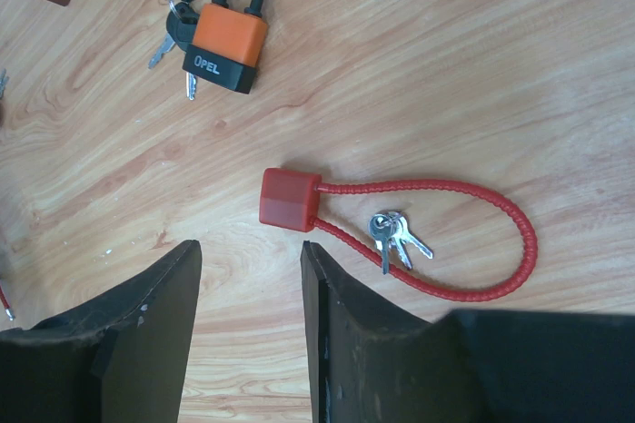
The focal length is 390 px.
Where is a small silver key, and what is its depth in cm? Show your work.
Location: (381, 222)
Opposite edges: (382, 214), (382, 270)
Apparent size = 270 - 214 = 56 px
Physical size: about 3.0 cm
Distance = focal length * physical size / apparent size = 390 * 3.0 / 56 = 20.9 cm
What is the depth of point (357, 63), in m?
0.205
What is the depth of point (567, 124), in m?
0.163
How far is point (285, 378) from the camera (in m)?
0.272
